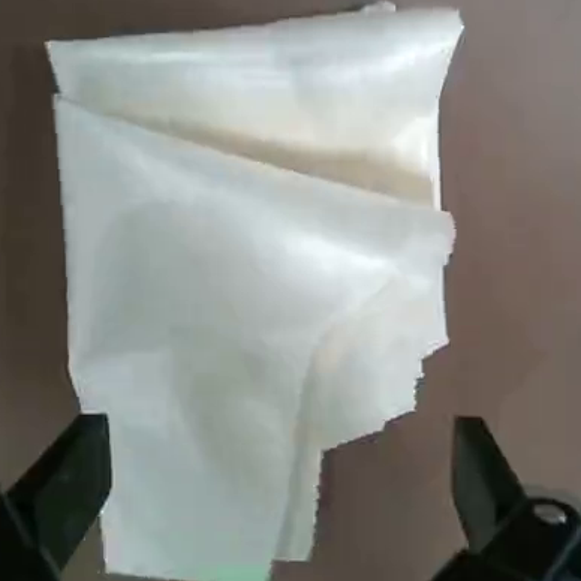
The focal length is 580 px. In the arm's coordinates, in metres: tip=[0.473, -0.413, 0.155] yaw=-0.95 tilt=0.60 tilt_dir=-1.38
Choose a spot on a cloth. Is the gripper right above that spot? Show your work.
Cloth: pixel (253, 321)
Spot straight below the gripper: (174, 295)
Offset right in the image ≈ 0.028 m
Offset up in the image ≈ -0.014 m
Image right, in the arm's axes = (cos(yaw), sin(yaw)) = (cos(-0.95), sin(-0.95)) = (0.582, -0.813)
Image up, in the arm's axes = (-sin(yaw), cos(yaw)) = (0.813, 0.582)
Move = offset right * image right + offset up * image up = 0.028 * (0.582, -0.813) + (-0.014) * (0.813, 0.582) = (0.005, -0.031) m
New position = tip + move = (0.473, -0.413) + (0.005, -0.031) = (0.478, -0.444) m
Distance to move = sqrt(0.005^2 + (-0.031)^2) = 0.031 m
Lined up (within 0.02 m)? 0.031 >= 0.02, so no
